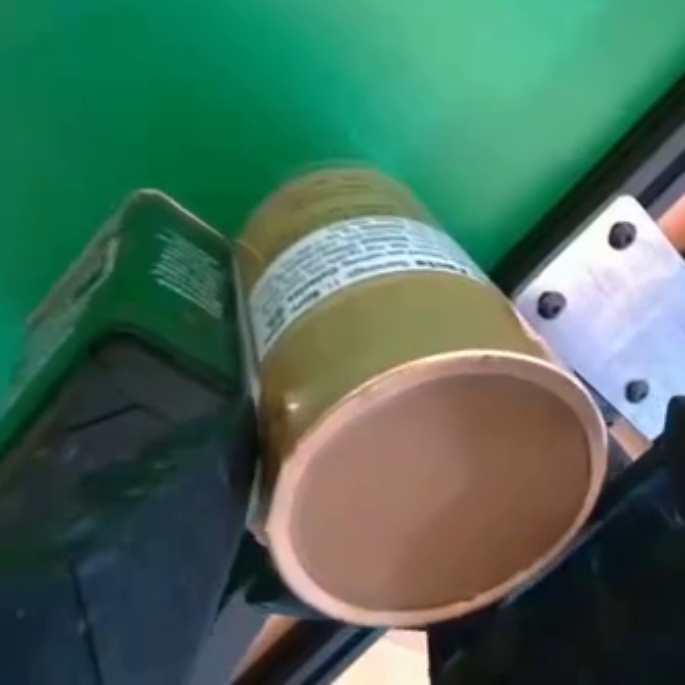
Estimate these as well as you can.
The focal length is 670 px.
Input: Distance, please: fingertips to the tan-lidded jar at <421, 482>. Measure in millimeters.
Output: The fingertips are 12mm from the tan-lidded jar at <421, 482>.
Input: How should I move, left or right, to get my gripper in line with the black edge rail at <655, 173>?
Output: For the black edge rail at <655, 173>, it's right.
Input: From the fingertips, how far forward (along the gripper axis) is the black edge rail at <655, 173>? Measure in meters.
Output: Something like 0.111m.
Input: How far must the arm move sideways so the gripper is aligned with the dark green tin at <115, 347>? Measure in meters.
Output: 0.061m left or so.
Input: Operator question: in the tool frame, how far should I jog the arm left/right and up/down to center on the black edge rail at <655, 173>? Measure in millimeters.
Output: The in-plane displacement from the gripper axis to the black edge rail at <655, 173> amounts to 66mm right and 24mm up.
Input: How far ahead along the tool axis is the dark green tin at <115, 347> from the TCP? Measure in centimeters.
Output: 1.1cm in the pointing direction.
